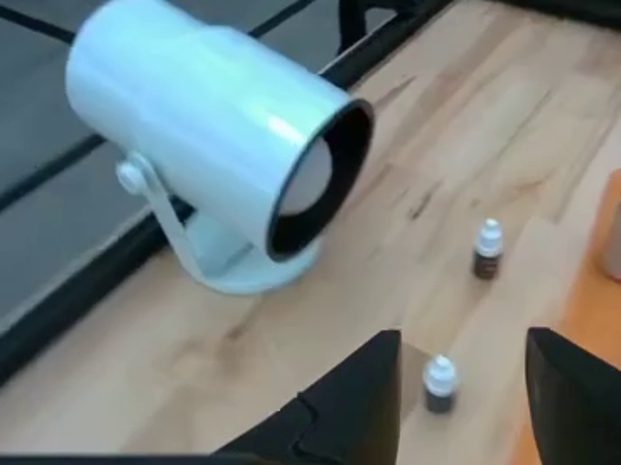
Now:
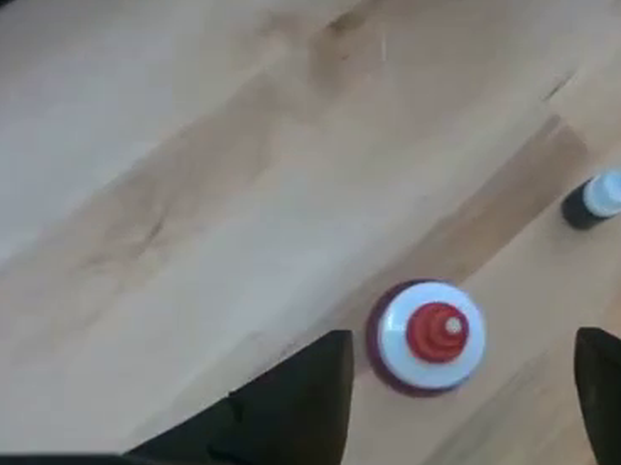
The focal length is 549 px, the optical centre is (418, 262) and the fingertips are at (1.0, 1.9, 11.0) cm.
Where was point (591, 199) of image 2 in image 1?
[430, 386]
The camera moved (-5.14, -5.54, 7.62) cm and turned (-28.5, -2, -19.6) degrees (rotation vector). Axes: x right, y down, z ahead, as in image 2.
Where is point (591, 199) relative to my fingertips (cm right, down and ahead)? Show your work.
Same point in image 1: (430, 386)
Lens distortion: small
With the camera's turn undone = (430, 386) rotated by (28.5, 2, 19.6) degrees = (454, 113)
Disparity in x = 454 - 591 = -137 px
Pixels from centre = 454 - 418 = 36 px
Depth = (focal length * move right - pixels from centre * move ahead) / disparity = (549 * (-5.14) - 36 * 7.62) / (-137) = (-2821.86 - 274.32) / (-137) = -3096.18 / (-137) = 22.6 cm
Right of the camera = (x - centre x) * depth / focal length = (591 - 418) * 22.6 / 549 = 7.1 cm
Down from the camera = (y - centre y) * depth / focal length = (199 - 262) * 22.6 / 549 = -2.6 cm
From the fingertips = (right, down, depth) - fingertips = (7.1, -2.6, 22.6) - (1.0, 1.9, 11.0) = (6.1, -4.5, 11.6) cm
Would closing now pinch that exact spot? no
